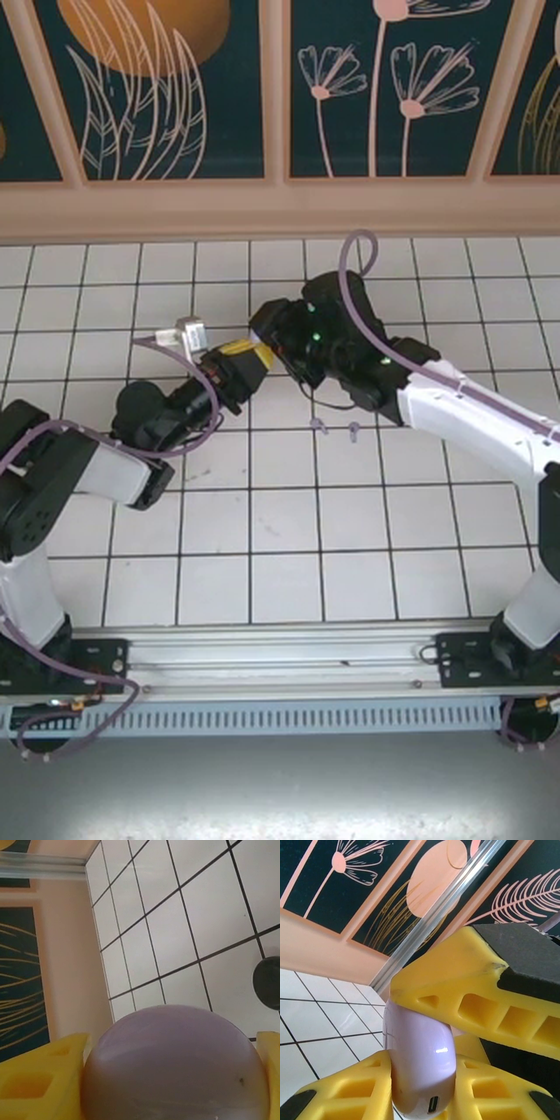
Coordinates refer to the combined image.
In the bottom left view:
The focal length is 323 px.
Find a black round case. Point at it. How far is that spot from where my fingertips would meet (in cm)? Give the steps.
Where the fingertips would meet: pixel (175, 1052), depth ≈ 9.3 cm
Black round case: pixel (278, 983), depth ≈ 28.4 cm
Ahead = object depth - fingertip depth = 28.4 - 9.3 = 19.1 cm
Right of the fingertips ≈ 9.6 cm
Down from the fingertips ≈ 1.0 cm
Distance = sqrt(ahead^2 + right^2 + down^2) = sqrt(19.1^2 + 9.6^2 + 1.0^2) = 21.4 cm
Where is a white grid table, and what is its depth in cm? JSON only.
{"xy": [185, 906], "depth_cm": 42.2}
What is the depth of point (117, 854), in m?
0.575
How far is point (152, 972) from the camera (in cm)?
49.8
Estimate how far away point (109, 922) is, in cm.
62.3
